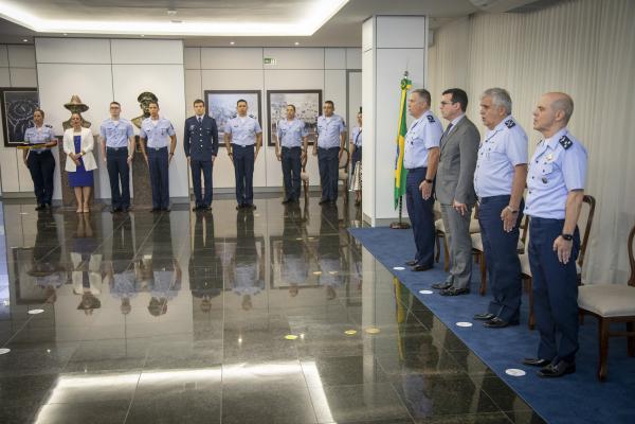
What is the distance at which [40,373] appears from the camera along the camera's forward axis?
402cm

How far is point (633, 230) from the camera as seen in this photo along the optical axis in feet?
14.2

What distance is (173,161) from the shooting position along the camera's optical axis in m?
11.8

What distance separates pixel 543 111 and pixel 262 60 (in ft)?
33.3

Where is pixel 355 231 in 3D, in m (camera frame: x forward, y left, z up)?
(8.71, -0.54, -0.28)

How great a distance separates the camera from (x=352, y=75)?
13.5 meters

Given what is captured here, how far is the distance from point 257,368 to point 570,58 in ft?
16.0

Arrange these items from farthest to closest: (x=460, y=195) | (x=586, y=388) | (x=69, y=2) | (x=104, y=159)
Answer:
1. (x=104, y=159)
2. (x=69, y=2)
3. (x=460, y=195)
4. (x=586, y=388)

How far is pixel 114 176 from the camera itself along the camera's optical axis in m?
11.0

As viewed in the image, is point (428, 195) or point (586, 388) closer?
point (586, 388)

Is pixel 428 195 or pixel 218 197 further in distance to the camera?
pixel 218 197

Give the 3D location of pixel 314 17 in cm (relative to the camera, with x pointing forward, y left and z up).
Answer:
(1050, 5, 336)

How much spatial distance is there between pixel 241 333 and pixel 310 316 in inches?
26.1

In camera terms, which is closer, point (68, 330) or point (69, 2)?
point (68, 330)

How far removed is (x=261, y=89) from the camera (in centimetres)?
1326

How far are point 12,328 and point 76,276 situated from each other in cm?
158

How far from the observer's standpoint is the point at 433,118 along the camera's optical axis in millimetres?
6113

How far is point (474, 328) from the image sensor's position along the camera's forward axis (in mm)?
4762

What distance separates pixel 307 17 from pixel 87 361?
7854 mm

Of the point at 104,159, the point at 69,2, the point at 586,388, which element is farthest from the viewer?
the point at 104,159

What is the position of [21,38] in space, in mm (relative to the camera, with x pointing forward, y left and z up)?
(11727, 5711, 3341)

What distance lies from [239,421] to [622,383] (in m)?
2.36

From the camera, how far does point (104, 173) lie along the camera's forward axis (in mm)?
11781
